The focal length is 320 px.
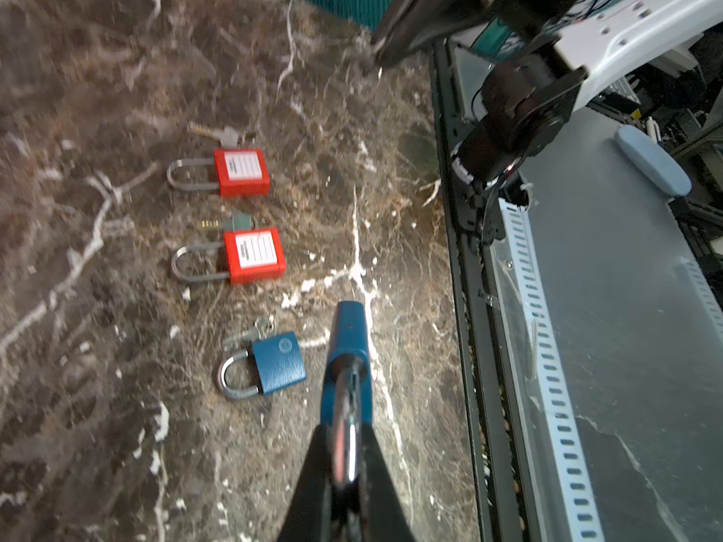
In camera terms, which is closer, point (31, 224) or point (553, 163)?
point (31, 224)

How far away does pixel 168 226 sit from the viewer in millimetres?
263

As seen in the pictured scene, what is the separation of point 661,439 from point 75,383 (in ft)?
1.81

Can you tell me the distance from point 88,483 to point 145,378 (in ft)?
0.19

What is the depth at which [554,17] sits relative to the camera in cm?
16.7

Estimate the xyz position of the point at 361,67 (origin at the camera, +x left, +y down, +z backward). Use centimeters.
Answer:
(0.2, -27.7, -45.5)

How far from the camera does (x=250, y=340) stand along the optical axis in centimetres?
25.2

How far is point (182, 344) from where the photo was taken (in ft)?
0.77

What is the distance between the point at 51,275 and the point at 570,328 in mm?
505

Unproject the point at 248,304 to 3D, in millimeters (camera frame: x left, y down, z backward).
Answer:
(95, 26, -263)

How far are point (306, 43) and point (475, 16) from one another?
342 mm

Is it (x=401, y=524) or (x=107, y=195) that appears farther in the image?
(x=107, y=195)

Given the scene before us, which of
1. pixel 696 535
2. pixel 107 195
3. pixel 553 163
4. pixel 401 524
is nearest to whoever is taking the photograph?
pixel 401 524

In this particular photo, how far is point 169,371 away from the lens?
0.22m

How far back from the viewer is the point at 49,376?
19.7cm

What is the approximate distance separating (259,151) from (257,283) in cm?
12.4

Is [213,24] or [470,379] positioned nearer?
[470,379]

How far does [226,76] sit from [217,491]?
0.38 metres

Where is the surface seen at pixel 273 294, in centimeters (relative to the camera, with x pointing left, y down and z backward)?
(7.7, 1.9, -27.5)

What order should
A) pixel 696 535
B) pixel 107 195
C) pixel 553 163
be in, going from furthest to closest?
1. pixel 553 163
2. pixel 696 535
3. pixel 107 195

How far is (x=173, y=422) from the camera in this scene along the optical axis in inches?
8.42

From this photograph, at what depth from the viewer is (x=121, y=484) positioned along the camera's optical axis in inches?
7.57

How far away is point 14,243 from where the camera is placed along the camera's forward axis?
215mm
